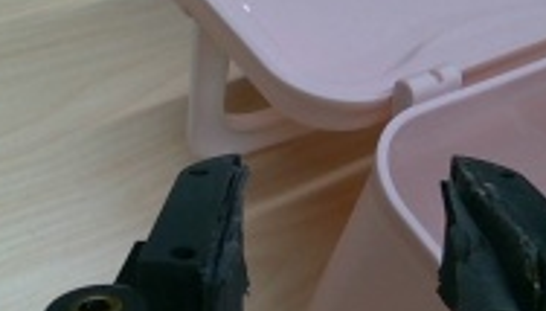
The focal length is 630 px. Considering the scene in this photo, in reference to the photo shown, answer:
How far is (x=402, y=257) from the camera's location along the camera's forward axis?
16.0 centimetres

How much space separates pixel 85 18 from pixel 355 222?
23.5cm

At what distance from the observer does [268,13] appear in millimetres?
240

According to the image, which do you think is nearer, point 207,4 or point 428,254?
point 428,254

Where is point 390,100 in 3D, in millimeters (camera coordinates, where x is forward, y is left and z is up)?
(183, -34, 16)

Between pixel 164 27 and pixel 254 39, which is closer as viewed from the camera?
pixel 254 39

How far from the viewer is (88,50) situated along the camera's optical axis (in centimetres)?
34.0

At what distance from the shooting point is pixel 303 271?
11.07 inches

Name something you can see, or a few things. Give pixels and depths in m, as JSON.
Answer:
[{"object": "box wall", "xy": [361, 309], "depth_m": 0.190}]

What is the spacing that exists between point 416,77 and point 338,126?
0.090ft

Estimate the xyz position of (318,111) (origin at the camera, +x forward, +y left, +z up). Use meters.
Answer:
(0.187, -0.014, 0.013)

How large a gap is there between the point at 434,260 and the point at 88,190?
0.188 m

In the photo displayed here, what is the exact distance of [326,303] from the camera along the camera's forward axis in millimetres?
211

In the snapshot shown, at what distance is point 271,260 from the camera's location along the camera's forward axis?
0.926ft

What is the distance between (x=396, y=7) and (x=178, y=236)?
199 millimetres

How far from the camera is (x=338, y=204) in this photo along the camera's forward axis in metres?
0.307

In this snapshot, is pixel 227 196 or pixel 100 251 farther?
pixel 100 251

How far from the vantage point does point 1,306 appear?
0.247m
